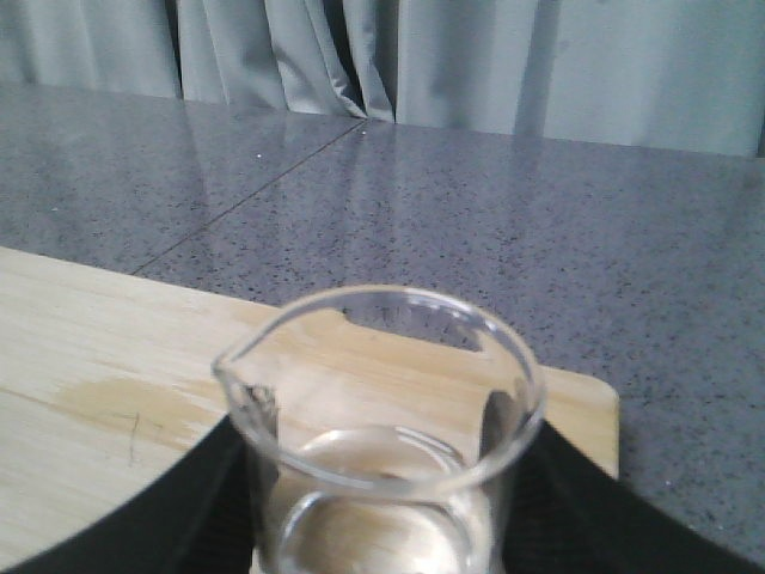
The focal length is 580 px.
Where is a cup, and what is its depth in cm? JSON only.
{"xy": [386, 403], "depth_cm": 12.9}
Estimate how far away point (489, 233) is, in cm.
32.8
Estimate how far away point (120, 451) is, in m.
0.157
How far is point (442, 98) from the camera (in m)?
0.520
